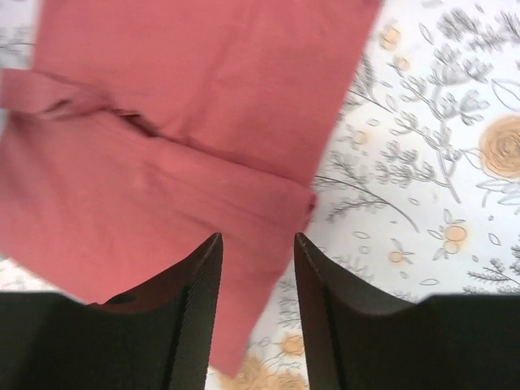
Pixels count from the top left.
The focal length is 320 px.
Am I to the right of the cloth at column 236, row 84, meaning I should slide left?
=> yes
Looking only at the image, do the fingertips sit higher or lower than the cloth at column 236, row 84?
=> lower
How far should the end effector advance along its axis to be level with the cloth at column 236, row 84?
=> 13.0 cm
